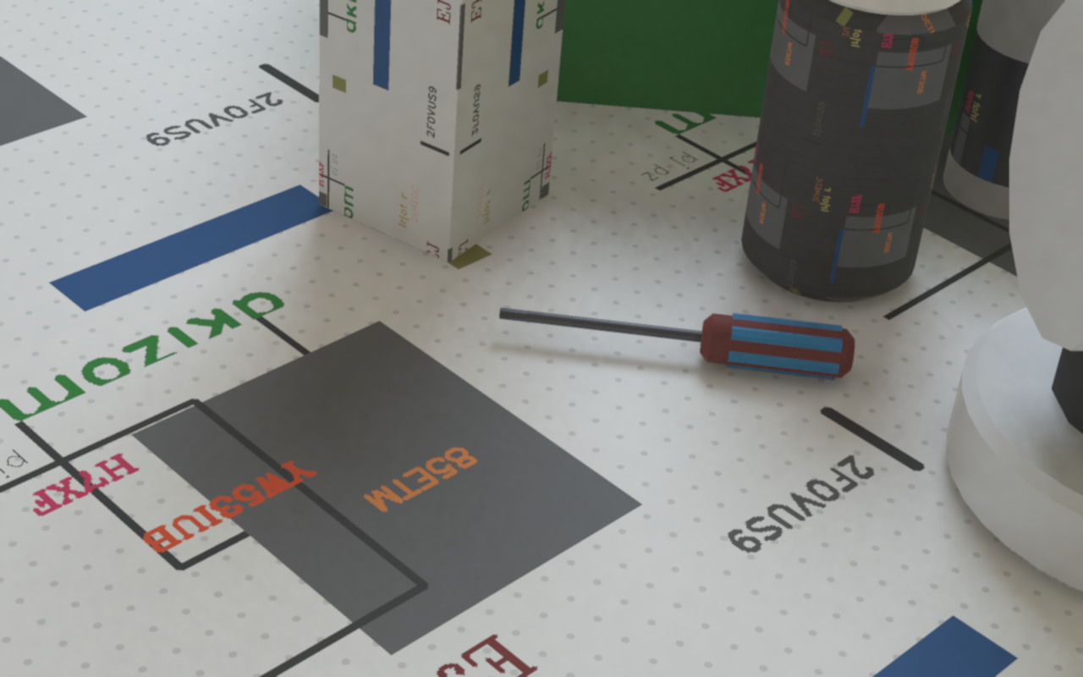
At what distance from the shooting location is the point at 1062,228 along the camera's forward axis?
0.567 meters

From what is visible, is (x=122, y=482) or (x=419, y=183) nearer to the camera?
(x=122, y=482)

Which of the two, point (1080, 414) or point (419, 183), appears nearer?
point (1080, 414)

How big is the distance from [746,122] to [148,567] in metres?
0.374

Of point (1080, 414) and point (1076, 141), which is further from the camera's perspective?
point (1080, 414)

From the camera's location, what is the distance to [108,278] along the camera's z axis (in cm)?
69.6

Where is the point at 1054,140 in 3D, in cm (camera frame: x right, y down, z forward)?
(15.7, -6.1, 57.5)

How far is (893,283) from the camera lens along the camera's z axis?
0.715m

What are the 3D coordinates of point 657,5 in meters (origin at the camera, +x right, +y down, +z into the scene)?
(0.050, -0.143, 0.806)

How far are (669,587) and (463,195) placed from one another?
0.197 m

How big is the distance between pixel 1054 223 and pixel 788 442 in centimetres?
12.3

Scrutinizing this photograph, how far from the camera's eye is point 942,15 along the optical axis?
0.654 meters

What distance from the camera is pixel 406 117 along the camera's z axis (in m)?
0.698

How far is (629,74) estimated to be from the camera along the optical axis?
2.709ft

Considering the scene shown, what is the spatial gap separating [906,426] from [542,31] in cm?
20.2

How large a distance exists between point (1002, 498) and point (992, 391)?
3.9 cm

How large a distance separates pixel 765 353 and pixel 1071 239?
0.450 feet

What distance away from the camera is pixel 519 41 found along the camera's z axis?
2.297ft

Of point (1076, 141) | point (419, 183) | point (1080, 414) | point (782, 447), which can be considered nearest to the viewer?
point (1076, 141)

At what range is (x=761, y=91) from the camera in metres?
0.828

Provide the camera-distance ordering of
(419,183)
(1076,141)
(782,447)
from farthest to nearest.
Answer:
1. (419,183)
2. (782,447)
3. (1076,141)

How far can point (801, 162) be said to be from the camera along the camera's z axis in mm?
684

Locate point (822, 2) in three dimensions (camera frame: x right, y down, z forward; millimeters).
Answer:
(98, -117, 655)
